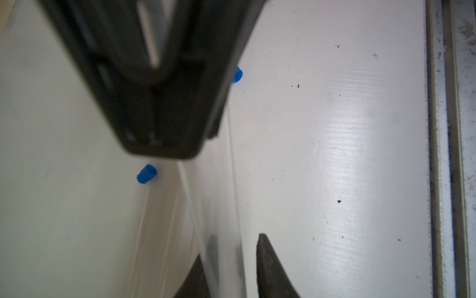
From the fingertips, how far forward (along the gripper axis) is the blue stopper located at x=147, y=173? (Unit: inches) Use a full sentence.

Moving straight along its axis, the tool tip reaches the level of the blue stopper located at x=147, y=173 after 4.1 in.

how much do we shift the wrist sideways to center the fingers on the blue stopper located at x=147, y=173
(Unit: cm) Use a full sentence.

Lining my fingers up with the blue stopper located at x=147, y=173 takes a sideways move of 10.8 cm left.

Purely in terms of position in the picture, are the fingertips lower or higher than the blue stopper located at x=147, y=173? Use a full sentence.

In the picture, the fingertips appear lower than the blue stopper located at x=147, y=173.

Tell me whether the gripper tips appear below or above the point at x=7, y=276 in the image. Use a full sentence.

In the image, the gripper tips are above the point at x=7, y=276.

